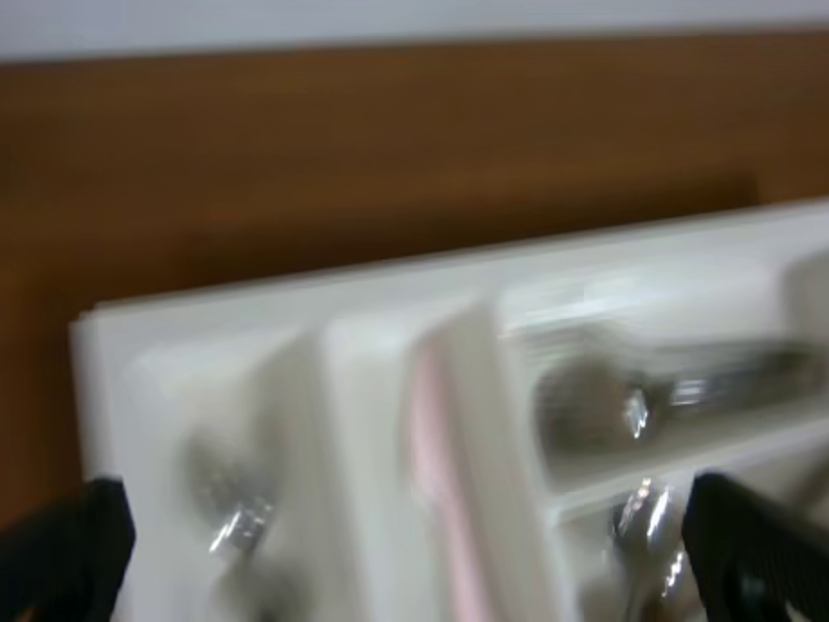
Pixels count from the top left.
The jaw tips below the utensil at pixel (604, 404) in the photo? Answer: Yes.
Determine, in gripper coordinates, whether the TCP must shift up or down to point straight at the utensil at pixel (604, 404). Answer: Down.
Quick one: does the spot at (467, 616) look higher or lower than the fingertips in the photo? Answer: Lower.
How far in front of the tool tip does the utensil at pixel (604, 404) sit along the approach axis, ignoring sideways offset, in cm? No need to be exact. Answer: 19 centimetres.
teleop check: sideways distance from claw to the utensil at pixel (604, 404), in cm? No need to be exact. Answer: 11 centimetres to the right.
